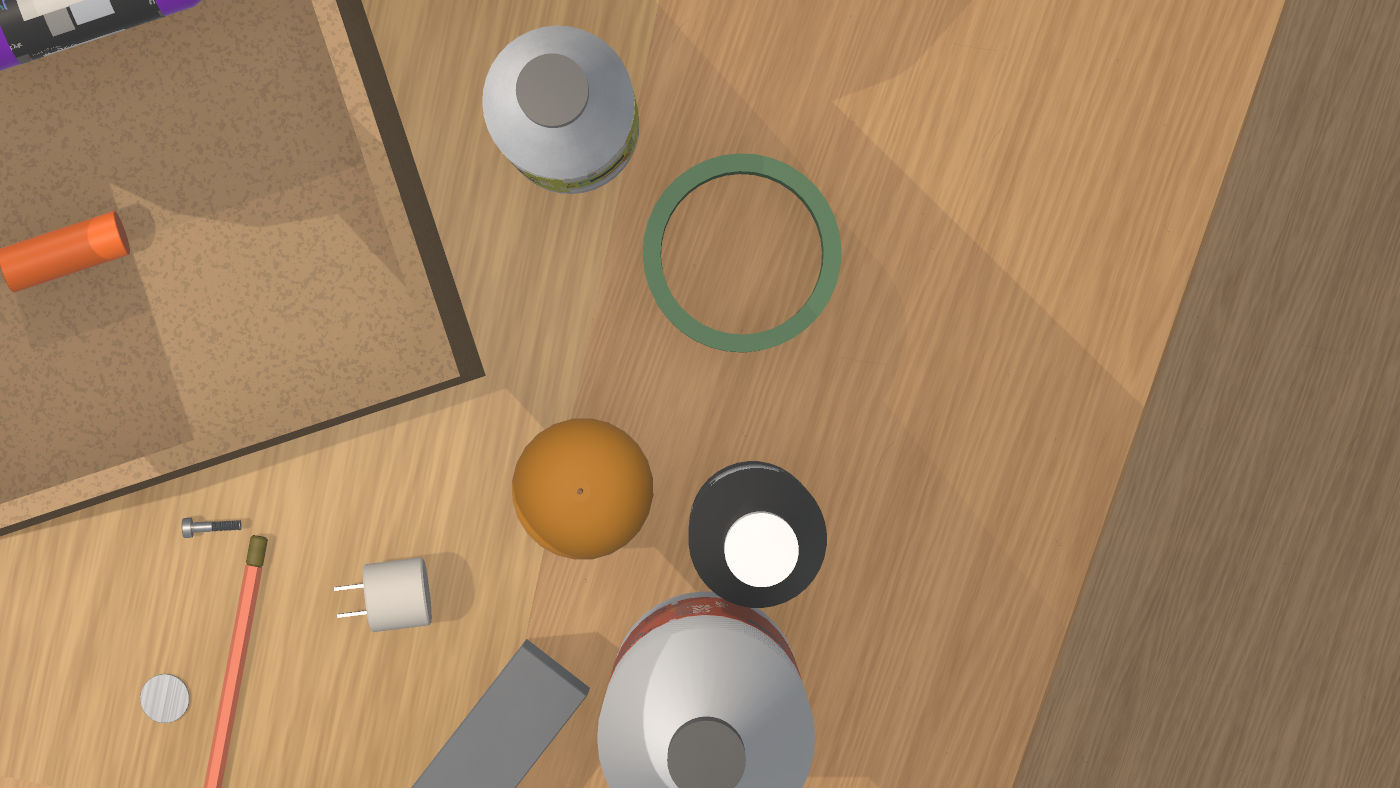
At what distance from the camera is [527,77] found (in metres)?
1.394

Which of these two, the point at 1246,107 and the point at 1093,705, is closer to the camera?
the point at 1246,107

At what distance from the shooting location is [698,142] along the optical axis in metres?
1.593

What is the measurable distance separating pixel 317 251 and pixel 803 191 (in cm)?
23.1

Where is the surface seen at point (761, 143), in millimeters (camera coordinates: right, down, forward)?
(29, -118, 1593)

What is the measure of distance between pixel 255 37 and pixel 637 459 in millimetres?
271

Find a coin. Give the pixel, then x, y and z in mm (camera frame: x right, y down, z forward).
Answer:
[164,698], at (-253, 144, 1592)

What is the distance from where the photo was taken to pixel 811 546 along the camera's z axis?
1.436 meters

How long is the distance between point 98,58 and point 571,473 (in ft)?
0.992

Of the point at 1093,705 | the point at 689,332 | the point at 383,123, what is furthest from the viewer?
the point at 1093,705

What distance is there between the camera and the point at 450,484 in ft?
5.228

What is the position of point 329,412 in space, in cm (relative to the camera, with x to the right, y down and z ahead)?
(-15.6, 0.8, 142.3)

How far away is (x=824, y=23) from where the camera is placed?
1592mm

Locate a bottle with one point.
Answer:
(705, 701)

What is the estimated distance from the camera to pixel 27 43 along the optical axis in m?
1.549

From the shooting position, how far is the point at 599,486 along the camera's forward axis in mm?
1534

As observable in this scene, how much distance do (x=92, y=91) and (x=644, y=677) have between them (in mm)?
441

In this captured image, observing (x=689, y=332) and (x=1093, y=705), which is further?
(x=1093, y=705)

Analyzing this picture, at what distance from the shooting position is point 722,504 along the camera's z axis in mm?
1433
